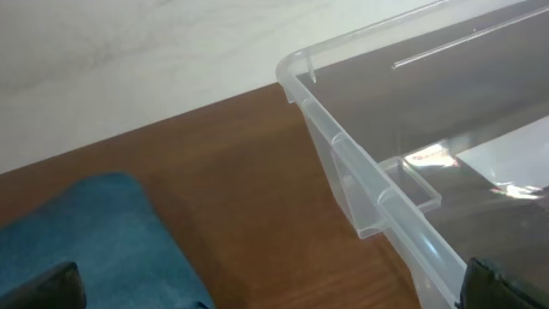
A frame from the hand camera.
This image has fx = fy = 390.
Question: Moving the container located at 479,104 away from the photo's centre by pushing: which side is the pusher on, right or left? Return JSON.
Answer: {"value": "left"}

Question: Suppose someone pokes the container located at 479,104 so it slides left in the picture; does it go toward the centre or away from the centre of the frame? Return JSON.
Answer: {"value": "toward the centre"}

